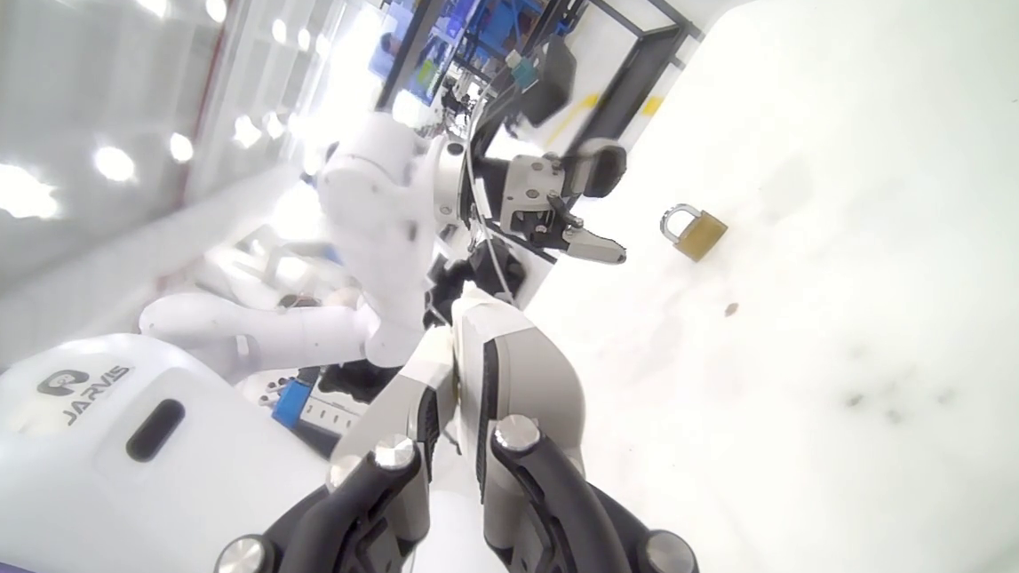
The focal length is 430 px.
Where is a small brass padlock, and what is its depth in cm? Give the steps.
Position in the image: (703, 233)
Endpoints: (676, 247), (703, 211)
Apparent span = √((703 - 676)² + (247 - 211)²) = 45 px
Actual span ≈ 4.3 cm
Depth = focal length × actual span / apparent span = 430 × 4.3 / 45 = 41.1 cm
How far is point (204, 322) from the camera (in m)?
0.538
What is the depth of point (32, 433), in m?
0.289
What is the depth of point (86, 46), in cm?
307.9
